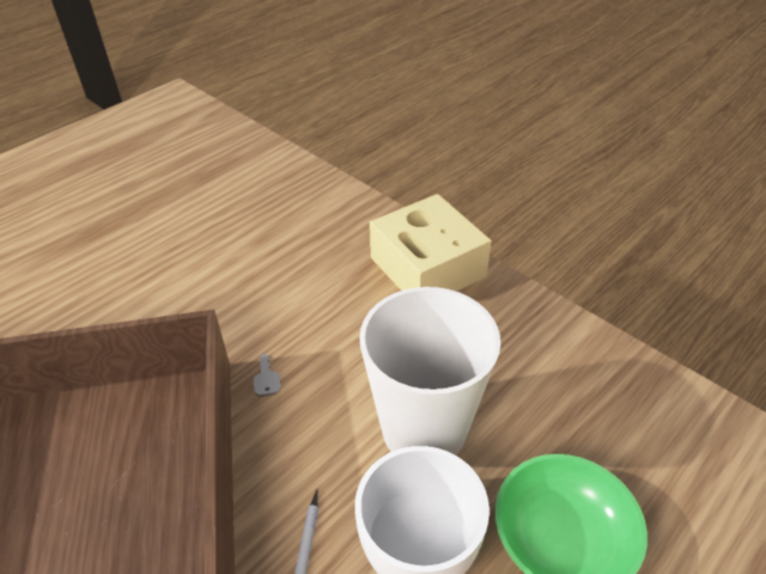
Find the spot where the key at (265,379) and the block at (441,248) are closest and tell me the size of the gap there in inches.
5.3
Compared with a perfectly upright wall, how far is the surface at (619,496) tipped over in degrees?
27
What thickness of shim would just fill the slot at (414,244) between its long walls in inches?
0.6
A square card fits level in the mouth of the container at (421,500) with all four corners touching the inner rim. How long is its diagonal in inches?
2.9
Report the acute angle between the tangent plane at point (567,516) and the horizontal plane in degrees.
0
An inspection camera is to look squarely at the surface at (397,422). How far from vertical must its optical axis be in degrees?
83
